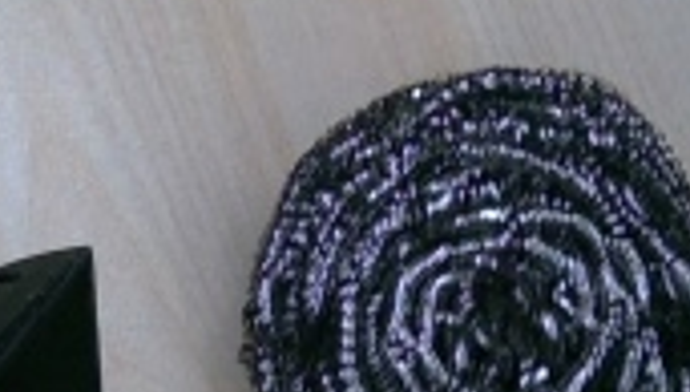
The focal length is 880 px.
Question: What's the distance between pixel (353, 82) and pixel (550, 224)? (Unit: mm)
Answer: 53

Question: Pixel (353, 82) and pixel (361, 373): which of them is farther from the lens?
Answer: pixel (353, 82)

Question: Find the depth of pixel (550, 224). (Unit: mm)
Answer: 98

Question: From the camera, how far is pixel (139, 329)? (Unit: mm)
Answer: 136

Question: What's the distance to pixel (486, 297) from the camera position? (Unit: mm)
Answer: 96

